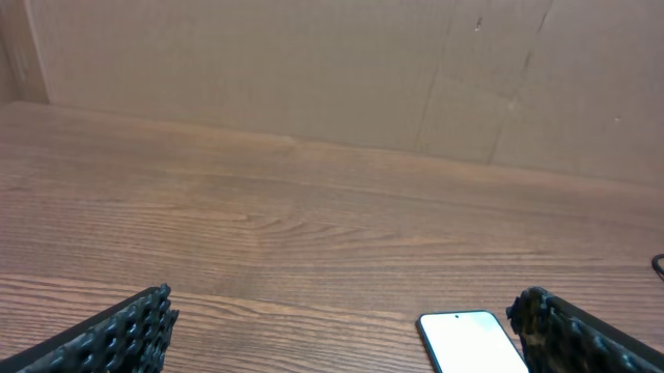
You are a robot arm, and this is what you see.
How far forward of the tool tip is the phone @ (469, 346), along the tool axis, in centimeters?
12.5 centimeters

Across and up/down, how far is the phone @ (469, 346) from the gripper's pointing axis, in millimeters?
Right: 116 millimeters and down: 173 millimeters

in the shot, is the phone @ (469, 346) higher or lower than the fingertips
Lower

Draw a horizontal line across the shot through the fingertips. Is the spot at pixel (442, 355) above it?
No

